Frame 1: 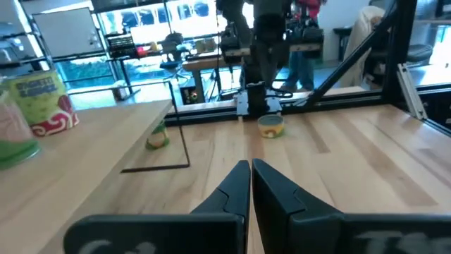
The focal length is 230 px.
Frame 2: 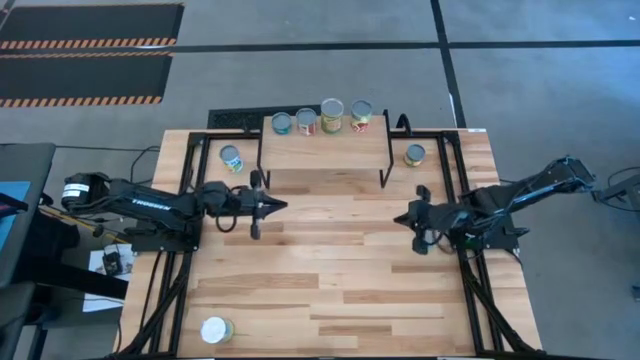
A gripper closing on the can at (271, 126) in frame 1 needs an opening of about 6 centimetres.
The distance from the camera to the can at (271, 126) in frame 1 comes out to 53 centimetres.
